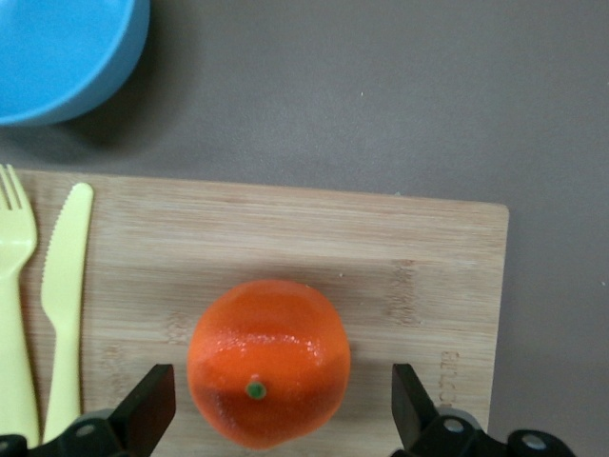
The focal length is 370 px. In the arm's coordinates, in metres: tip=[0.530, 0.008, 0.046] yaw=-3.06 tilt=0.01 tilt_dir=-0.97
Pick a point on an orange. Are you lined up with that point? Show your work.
Orange: pixel (268, 371)
Spot straight below the gripper: (284, 372)
Gap right in the picture ≈ -0.005 m
Gap up in the picture ≈ 0.008 m
Picture right, in the arm's axes = (cos(yaw), sin(yaw)) = (cos(-3.06), sin(-3.06)) = (-0.997, -0.082)
Picture up, in the arm's axes = (-sin(yaw), cos(yaw)) = (0.082, -0.997)
Move = gap right · picture right + gap up · picture up = -0.005 · (-0.997, -0.082) + 0.008 · (0.082, -0.997) = (0.006, -0.008) m
New position = tip + move = (0.530, 0.008) + (0.006, -0.008) = (0.536, 0.000) m
Length of the move = √(0.006² + (-0.008)²) = 0.010 m
Lined up (within 0.02 m)? 0.010 < 0.02, so yes
